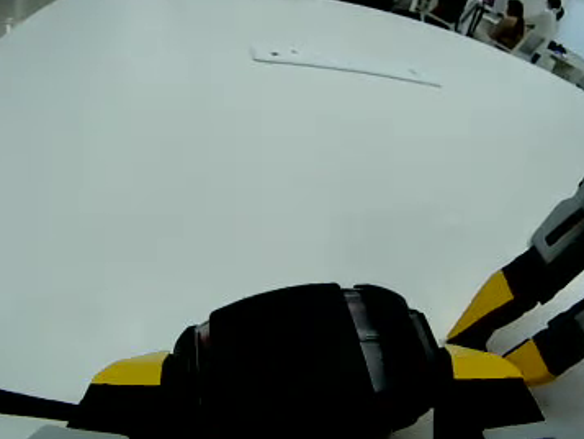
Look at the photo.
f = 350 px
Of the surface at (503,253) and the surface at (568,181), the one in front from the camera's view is the surface at (503,253).
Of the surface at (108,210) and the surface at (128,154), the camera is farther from the surface at (128,154).
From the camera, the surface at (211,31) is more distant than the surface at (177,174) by 21 cm.
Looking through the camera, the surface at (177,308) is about 17 cm away.
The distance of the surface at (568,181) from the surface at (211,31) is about 53 cm.
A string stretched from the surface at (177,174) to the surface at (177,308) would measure 10 cm.
